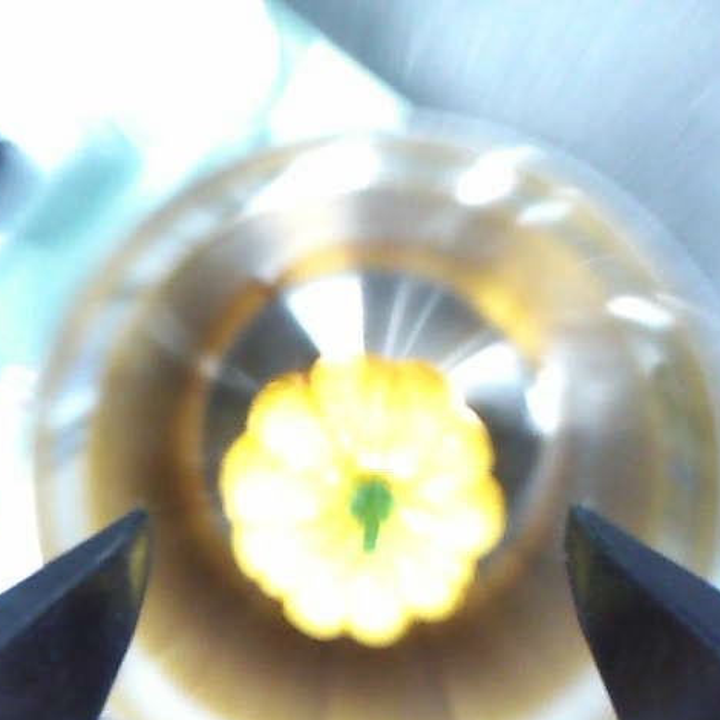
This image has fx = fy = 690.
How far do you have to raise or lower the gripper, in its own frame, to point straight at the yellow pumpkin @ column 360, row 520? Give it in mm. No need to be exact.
down: 31 millimeters

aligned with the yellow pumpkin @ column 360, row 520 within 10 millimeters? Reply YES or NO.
NO

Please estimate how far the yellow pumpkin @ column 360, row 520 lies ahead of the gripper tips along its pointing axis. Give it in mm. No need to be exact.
49 millimeters

